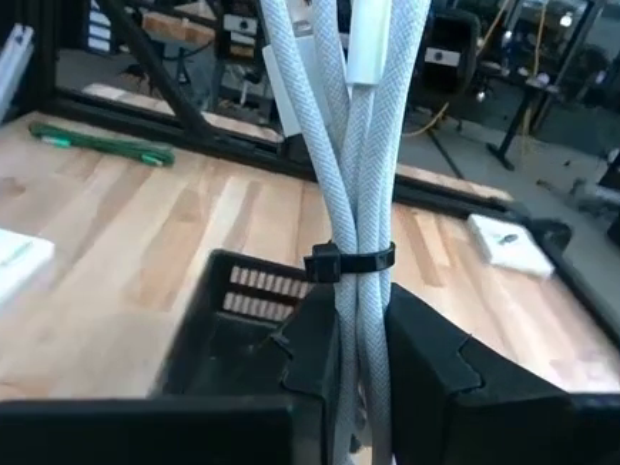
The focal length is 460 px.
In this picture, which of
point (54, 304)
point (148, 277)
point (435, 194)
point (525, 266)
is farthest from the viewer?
point (435, 194)

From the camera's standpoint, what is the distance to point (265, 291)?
36.9 cm

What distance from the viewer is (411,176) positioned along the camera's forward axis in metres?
0.760

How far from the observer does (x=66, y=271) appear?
37.5 cm

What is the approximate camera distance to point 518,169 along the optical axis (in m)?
3.938

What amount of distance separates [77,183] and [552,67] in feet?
14.627

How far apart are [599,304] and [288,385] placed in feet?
1.937

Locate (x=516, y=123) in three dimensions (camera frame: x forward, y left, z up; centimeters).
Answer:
(422.5, -191.8, 101.1)

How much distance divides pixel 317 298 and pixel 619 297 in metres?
2.909

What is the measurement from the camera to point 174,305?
375 mm

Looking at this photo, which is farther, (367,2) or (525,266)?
(525,266)

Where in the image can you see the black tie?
(348, 261)

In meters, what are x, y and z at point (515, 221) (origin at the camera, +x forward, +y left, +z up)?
(0.697, -0.313, 0.016)

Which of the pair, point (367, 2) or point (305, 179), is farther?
point (305, 179)

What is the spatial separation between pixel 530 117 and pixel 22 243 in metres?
4.593

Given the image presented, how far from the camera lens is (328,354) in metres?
0.070

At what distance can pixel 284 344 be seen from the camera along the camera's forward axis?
0.073 meters

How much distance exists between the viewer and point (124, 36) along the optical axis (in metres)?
0.579
